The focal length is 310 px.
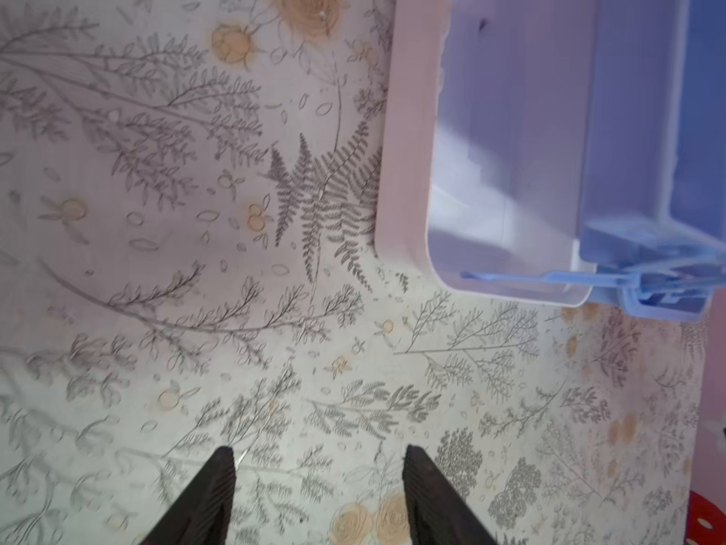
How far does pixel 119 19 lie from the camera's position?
0.126 m

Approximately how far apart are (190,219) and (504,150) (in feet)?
0.815

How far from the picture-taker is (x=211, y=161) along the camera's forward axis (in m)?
0.148

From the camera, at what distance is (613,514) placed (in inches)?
15.71

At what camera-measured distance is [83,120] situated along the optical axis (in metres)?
0.119

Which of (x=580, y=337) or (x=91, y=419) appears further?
(x=580, y=337)

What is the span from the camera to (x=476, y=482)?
0.859 ft

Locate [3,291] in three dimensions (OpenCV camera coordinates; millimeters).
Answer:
(-143, 7, 103)

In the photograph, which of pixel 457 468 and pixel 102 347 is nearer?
pixel 102 347

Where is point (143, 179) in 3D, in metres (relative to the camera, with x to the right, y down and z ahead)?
(-0.102, -0.040, 0.131)

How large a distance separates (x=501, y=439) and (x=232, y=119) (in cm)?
30.7

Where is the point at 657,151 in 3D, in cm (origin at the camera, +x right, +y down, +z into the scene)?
(8.6, -3.3, 10.5)

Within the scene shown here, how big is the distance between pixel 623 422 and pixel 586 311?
6.36 inches

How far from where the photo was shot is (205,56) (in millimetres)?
146

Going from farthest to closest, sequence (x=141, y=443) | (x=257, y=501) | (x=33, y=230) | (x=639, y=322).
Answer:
(x=639, y=322), (x=257, y=501), (x=141, y=443), (x=33, y=230)

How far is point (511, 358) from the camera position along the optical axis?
284 millimetres

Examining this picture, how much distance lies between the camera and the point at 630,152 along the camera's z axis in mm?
111

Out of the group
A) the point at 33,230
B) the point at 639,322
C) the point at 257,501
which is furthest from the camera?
the point at 639,322

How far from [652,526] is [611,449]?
18.4 cm

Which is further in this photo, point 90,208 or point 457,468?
point 457,468

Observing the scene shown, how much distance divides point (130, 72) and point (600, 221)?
19.7 cm

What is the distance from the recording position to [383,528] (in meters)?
0.209

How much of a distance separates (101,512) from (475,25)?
1.197ft
